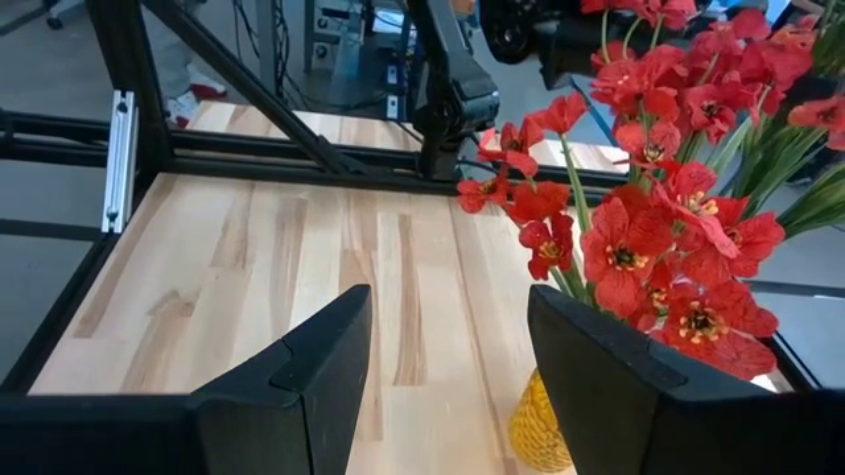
Prompt: How far must I translate sideways so my jaws align with the yellow vase?
Response: Right by 3 inches.

Prompt: In the approach direction, what's the distance between the fingertips and the yellow vase?
Response: About 6 inches.

Prompt: How far above or below the gripper's pointing line does the yellow vase sit in the in-hand camera?
Response: Down by 9 inches.

